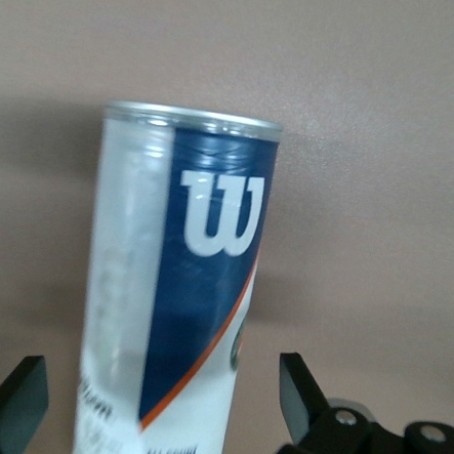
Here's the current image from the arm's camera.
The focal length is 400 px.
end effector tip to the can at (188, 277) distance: 48mm
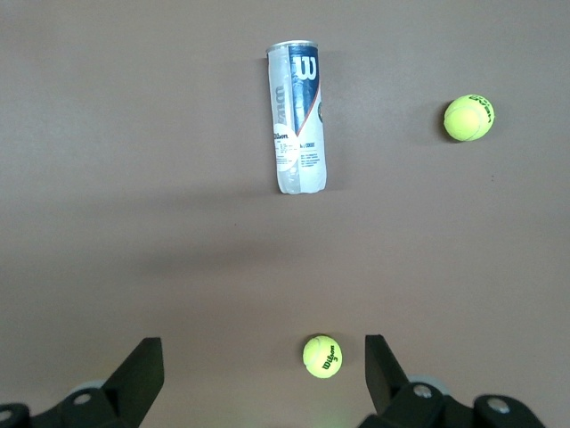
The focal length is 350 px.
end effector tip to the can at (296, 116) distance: 356mm
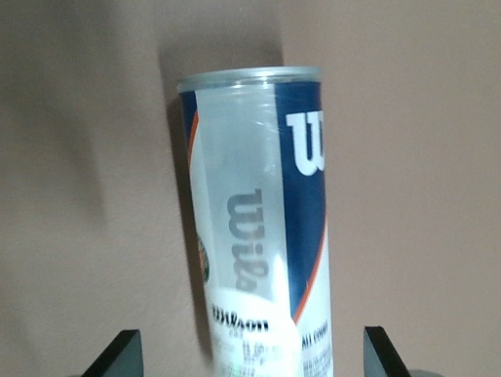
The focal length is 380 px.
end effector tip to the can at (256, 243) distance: 39mm
